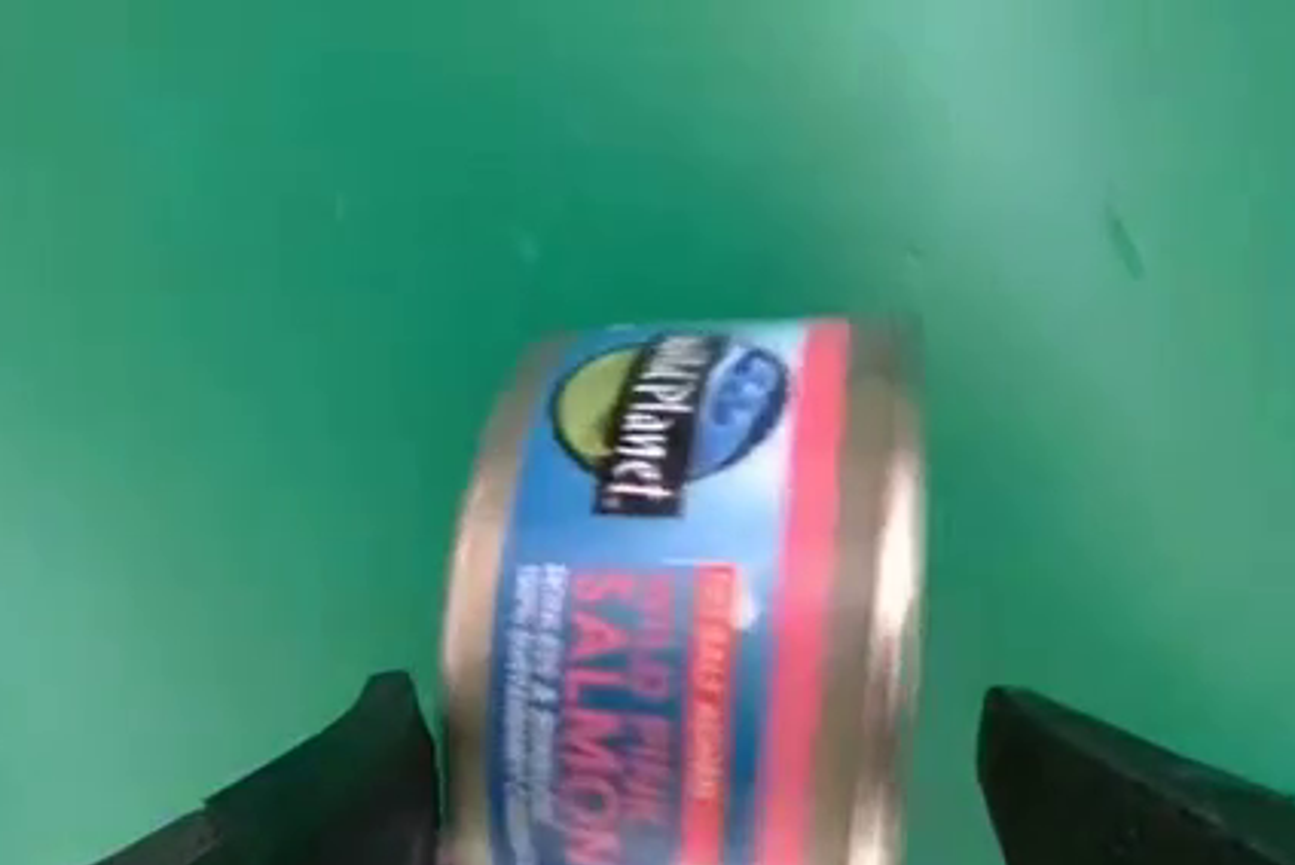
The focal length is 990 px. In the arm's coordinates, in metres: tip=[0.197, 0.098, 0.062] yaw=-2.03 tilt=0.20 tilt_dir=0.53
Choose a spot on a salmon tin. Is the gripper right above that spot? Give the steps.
Salmon tin: at (691, 658)
Where the gripper would land: (724, 723)
Error right in the image ≈ -0.001 m
Error up in the image ≈ 0.016 m
Image right, in the arm's axes = (cos(yaw), sin(yaw)) = (cos(-2.03), sin(-2.03)) = (-0.443, -0.896)
Image up, in the arm's axes = (-sin(yaw), cos(yaw)) = (0.896, -0.443)
Move = error right × image right + error up × image up = -0.001 × (-0.443, -0.896) + 0.016 × (0.896, -0.443) = (0.015, -0.006) m
Target = tip + move = (0.197, 0.098) + (0.015, -0.006) = (0.212, 0.092) m
Distance to move = √(0.015² + (-0.006)²) = 0.016 m
Lined up (within 0.02 m)? 0.016 < 0.02, so yes
